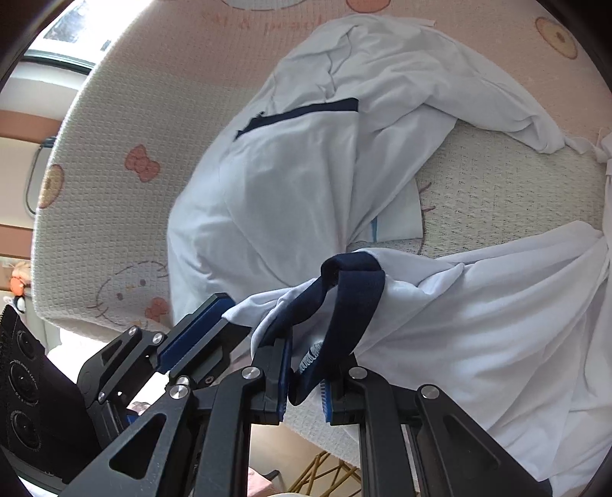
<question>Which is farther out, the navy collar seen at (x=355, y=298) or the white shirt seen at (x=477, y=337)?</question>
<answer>white shirt</answer>
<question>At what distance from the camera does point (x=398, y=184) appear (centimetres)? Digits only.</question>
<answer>15</answer>
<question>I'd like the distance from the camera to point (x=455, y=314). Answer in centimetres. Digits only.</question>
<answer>12</answer>
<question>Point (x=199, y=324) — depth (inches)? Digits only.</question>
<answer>4</answer>
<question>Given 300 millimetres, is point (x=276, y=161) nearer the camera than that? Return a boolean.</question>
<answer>true</answer>
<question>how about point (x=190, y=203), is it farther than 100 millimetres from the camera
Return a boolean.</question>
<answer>true</answer>
